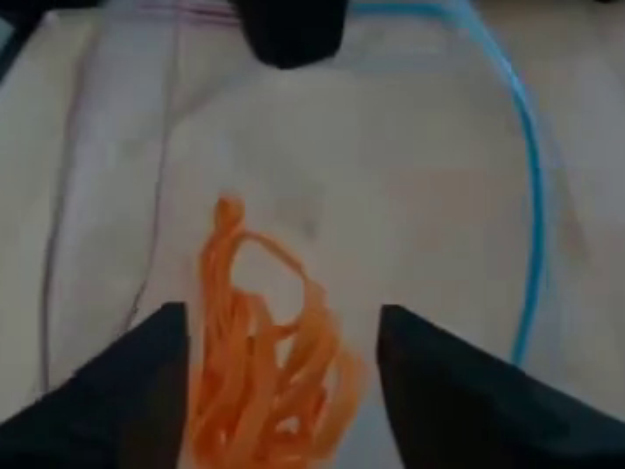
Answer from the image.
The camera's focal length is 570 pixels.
* **sensor-to-spot at pixel (154,294) distance:** 279mm
* **nearer the camera, the spot at pixel (84,28) or the spot at pixel (146,160):** The spot at pixel (146,160)
* **the spot at pixel (223,151) to the spot at pixel (561,119) dist:** 202mm
* **camera-to-spot at pixel (499,272) distance:** 290mm
* **closer: the spot at pixel (580,296) or the spot at pixel (561,119):** The spot at pixel (580,296)
* **distance from camera to the spot at pixel (223,151):** 346mm
